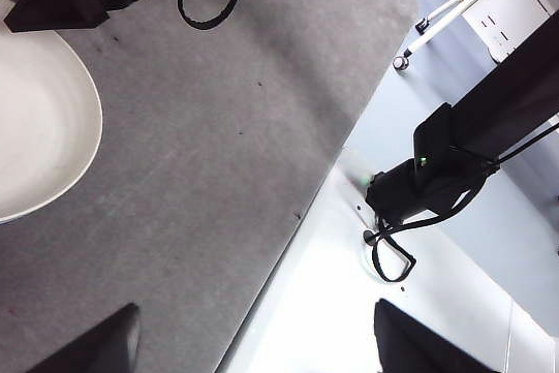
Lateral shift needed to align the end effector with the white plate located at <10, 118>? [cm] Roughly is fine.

left by 18 centimeters

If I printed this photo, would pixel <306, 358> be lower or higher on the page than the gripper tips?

lower

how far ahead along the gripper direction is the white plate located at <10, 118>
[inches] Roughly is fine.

10 inches

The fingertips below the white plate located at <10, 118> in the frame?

yes

